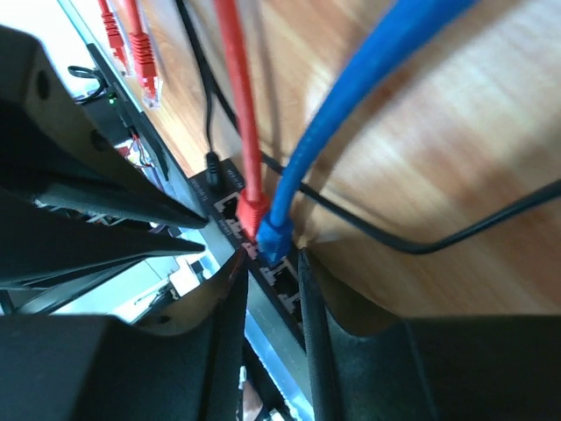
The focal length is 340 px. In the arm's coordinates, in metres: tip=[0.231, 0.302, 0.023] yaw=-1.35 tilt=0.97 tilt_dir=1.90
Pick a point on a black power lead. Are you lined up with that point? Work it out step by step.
Black power lead: pixel (550, 192)
Spot straight below the gripper: (274, 255)
Error right in the picture ≈ 0.056 m
Error up in the picture ≈ 0.096 m
Picture right, in the arm's axes = (cos(yaw), sin(yaw)) = (cos(-1.35), sin(-1.35)) = (0.219, -0.976)
Picture up, in the arm's axes = (-sin(yaw), cos(yaw)) = (0.976, 0.219)
Move = error right × picture right + error up × picture up = 0.056 × (0.219, -0.976) + 0.096 × (0.976, 0.219) = (0.106, -0.034) m
Goal = tip + move = (0.231, 0.302) + (0.106, -0.034) = (0.337, 0.268) m
Length of the move = √(0.106² + (-0.034)²) = 0.111 m
Lined up (within 0.02 m)? 0.111 ≥ 0.02, so no
